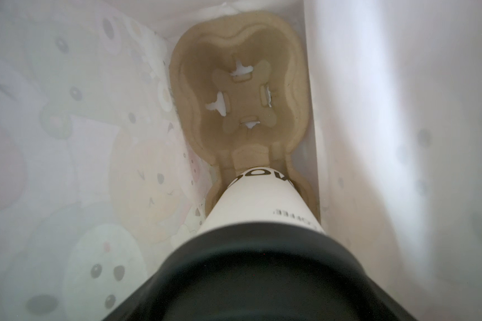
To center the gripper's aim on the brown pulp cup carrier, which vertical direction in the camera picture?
up
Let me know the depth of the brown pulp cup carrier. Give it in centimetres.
13.0
